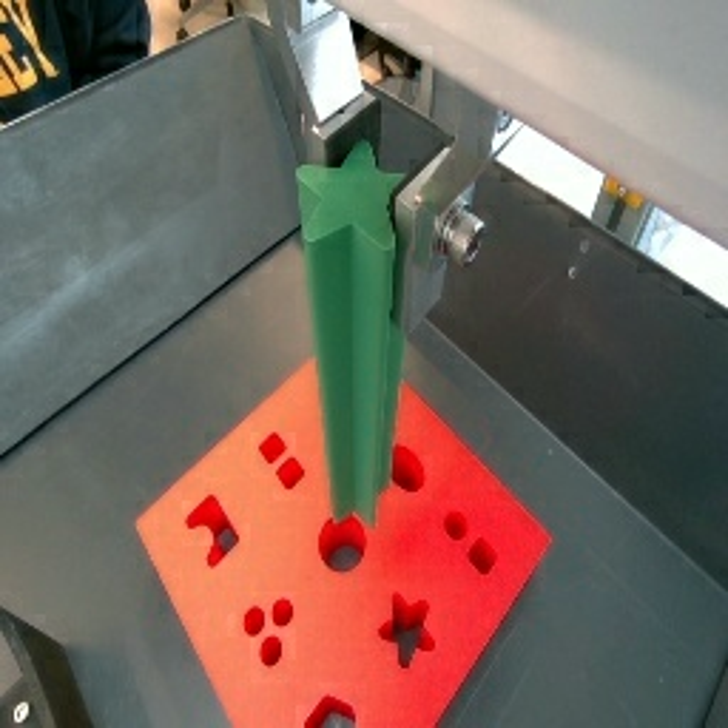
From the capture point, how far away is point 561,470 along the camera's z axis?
41.3cm

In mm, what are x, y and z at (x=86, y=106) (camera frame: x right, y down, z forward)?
(-278, -200, 455)

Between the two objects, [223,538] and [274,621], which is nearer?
[274,621]

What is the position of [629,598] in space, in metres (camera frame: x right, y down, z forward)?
(0.223, 0.144, 0.358)

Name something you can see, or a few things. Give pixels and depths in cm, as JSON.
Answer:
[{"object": "red block", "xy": [342, 584], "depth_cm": 32.0}]

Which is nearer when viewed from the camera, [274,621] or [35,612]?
[274,621]

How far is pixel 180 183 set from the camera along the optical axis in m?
0.506

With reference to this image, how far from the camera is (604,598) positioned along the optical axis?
358mm

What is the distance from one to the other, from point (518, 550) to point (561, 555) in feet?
0.242

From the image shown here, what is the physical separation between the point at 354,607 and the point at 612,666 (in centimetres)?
20.3

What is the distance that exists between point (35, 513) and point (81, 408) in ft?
0.287

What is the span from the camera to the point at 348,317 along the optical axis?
0.459 ft

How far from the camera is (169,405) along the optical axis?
45.6cm

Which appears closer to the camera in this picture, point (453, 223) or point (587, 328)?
point (453, 223)

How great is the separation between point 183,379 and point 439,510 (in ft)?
0.947

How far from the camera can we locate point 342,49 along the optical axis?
4.81 inches

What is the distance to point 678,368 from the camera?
0.332m

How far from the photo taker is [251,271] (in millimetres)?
546
